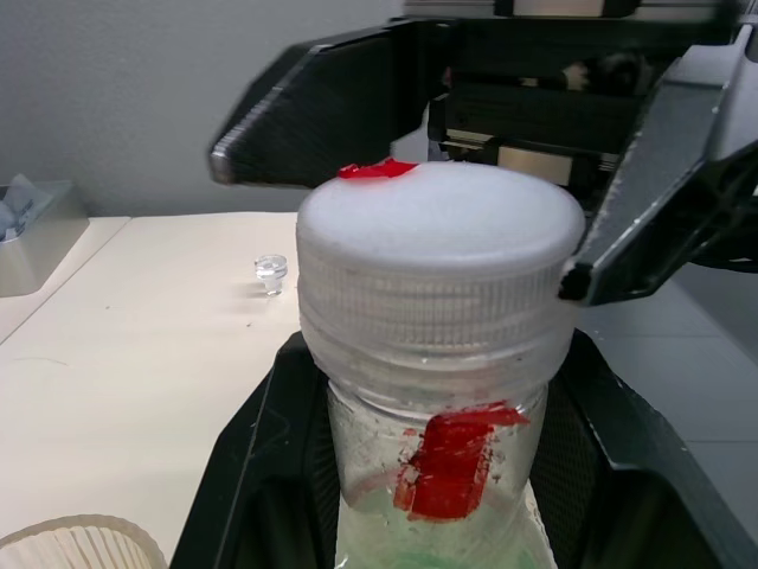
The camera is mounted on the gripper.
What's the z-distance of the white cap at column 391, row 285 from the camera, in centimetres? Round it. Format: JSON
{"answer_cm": 5}
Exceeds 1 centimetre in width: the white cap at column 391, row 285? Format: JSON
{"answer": true}
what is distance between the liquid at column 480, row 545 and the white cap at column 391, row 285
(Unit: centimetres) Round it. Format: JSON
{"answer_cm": 5}
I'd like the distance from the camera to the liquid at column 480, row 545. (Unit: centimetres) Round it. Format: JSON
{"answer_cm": 7}
